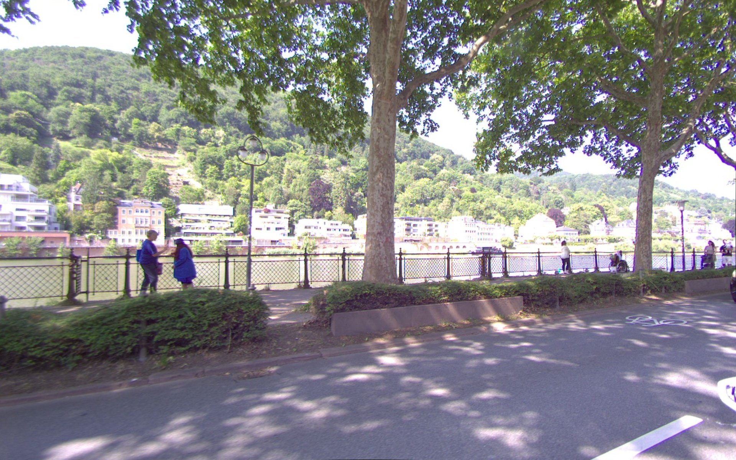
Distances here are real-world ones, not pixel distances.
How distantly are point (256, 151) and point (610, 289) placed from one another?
10.0 metres

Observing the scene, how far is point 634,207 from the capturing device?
15157 millimetres

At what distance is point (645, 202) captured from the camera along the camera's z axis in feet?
49.0

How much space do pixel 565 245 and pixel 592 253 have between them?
310 centimetres

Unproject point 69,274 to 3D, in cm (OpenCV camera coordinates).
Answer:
(-714, 95, 895)

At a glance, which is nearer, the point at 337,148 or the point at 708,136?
the point at 337,148

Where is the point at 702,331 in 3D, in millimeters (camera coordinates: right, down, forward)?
(5684, 1622, 6475)

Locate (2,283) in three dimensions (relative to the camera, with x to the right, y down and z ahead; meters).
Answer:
(-8.07, 1.08, 8.26)

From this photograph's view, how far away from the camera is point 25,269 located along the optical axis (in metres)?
8.53

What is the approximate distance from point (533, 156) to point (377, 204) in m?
17.0

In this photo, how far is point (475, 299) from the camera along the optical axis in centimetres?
763

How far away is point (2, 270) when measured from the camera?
826 centimetres

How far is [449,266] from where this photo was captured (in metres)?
15.0

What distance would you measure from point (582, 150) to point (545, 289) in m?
18.5

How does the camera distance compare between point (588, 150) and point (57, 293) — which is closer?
point (57, 293)

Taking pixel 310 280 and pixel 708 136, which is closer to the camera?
pixel 310 280

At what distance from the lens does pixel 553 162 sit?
23357mm

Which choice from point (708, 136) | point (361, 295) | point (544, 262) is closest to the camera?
point (361, 295)

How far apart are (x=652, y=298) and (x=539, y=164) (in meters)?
14.6

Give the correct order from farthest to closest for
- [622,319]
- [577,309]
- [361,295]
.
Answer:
[577,309] > [622,319] > [361,295]

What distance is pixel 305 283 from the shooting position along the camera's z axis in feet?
40.8

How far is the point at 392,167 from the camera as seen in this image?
9.36m

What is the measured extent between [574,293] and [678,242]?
15.6 metres
